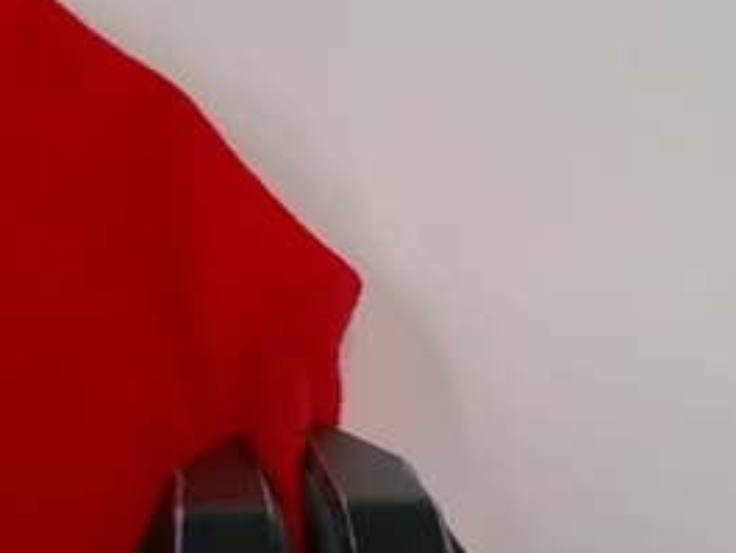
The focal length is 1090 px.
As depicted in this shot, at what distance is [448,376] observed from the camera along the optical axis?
113 millimetres

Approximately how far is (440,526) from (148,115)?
2.91 inches

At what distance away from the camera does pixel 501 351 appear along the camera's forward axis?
0.12 metres

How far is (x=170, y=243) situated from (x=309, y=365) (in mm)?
21

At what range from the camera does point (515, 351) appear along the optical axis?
0.382 feet

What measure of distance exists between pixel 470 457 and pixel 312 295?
0.02 meters

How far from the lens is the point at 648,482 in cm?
11.0

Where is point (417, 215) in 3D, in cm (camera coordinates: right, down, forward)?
(0.5, -0.7, 12.5)

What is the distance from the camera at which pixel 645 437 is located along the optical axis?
0.11 m

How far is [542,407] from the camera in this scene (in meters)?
0.11

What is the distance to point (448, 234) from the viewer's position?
0.12 meters

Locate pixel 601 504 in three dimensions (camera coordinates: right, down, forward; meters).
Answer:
(0.022, 0.022, 0.108)

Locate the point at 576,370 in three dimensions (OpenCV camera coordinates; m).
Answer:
(0.021, 0.010, 0.116)

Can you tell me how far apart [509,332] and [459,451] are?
1.5 centimetres

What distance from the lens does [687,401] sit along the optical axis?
0.378 feet

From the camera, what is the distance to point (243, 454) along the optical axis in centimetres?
8.6
